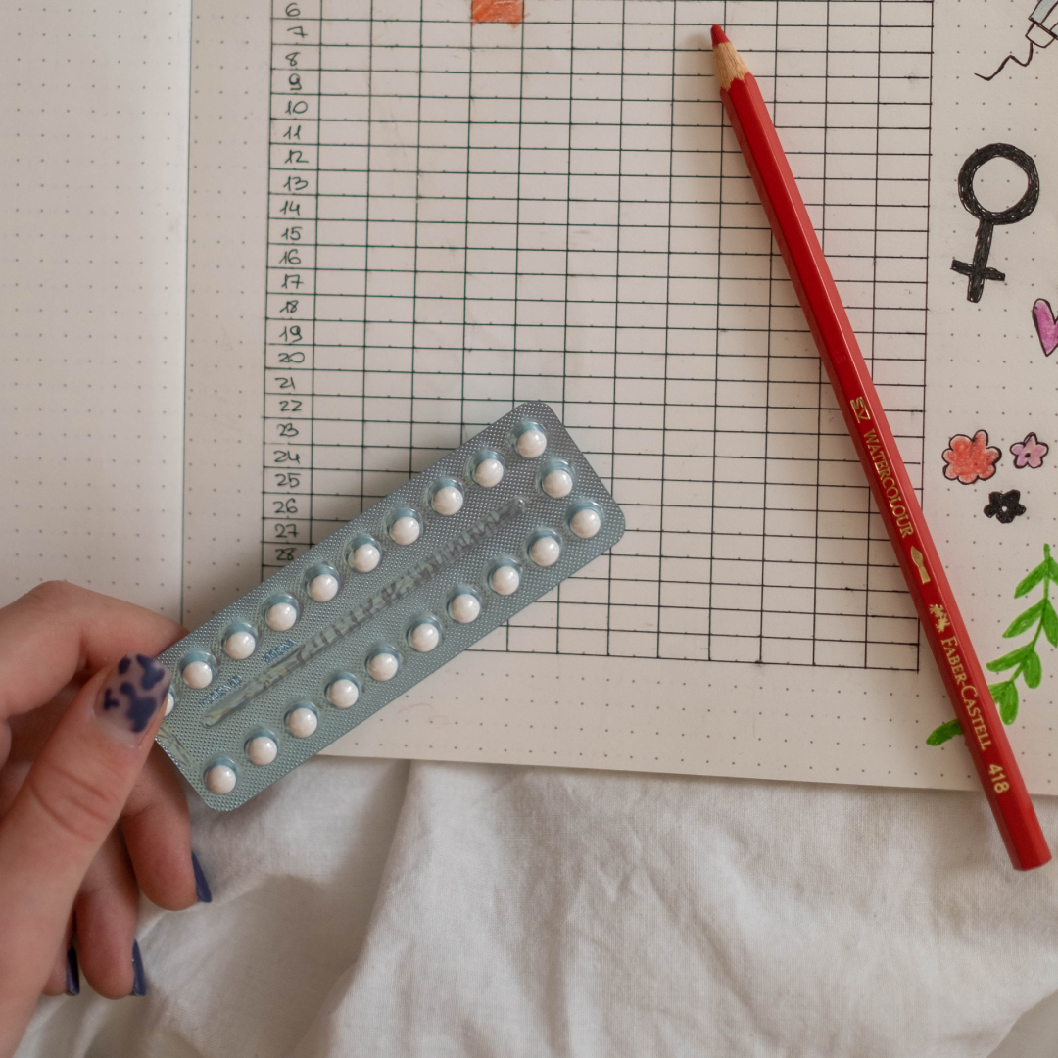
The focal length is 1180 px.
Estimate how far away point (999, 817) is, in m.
0.23
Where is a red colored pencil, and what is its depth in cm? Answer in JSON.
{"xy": [878, 457], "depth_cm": 22.9}
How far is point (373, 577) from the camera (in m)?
0.23
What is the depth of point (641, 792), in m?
0.24
